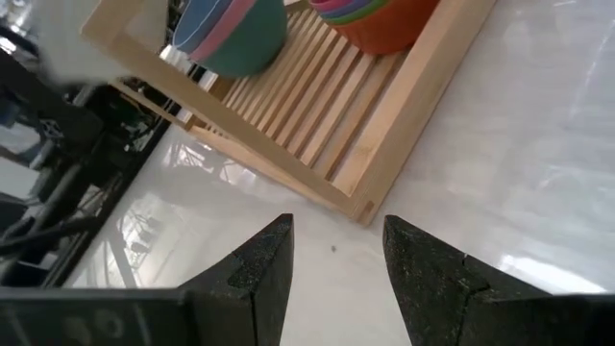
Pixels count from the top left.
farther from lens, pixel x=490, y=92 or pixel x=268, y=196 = pixel x=268, y=196
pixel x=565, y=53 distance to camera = 16.7cm
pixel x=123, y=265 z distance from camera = 44.5cm
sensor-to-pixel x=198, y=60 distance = 37.8cm
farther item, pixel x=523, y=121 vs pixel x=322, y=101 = pixel x=322, y=101
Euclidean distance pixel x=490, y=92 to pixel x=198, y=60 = 32.5cm
